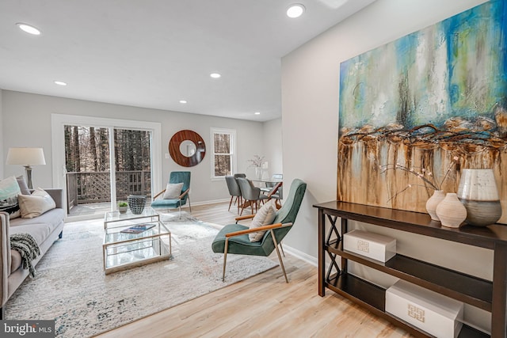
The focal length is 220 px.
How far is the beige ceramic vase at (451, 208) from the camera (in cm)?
124.8
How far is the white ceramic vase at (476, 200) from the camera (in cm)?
121.8
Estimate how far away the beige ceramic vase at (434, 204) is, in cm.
140.0
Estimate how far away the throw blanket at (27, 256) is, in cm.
196.3
